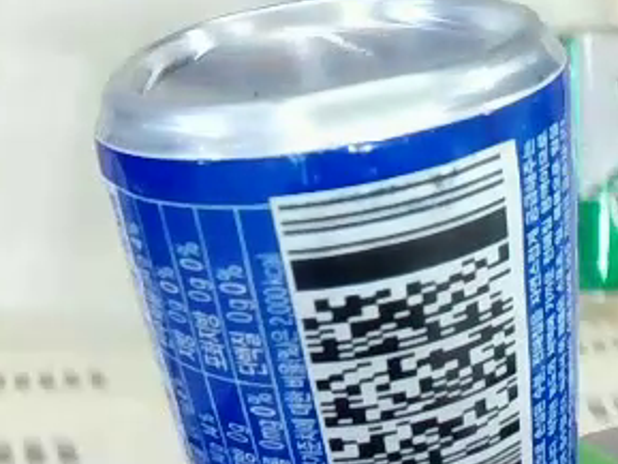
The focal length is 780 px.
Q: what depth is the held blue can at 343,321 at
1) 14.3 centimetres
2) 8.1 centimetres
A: 2
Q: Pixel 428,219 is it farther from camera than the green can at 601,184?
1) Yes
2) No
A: 2
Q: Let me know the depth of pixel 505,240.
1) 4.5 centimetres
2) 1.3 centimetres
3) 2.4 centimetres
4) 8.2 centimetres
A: 4
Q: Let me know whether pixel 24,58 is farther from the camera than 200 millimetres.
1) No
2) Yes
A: 2
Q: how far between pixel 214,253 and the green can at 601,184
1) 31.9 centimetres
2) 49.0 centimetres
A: 1
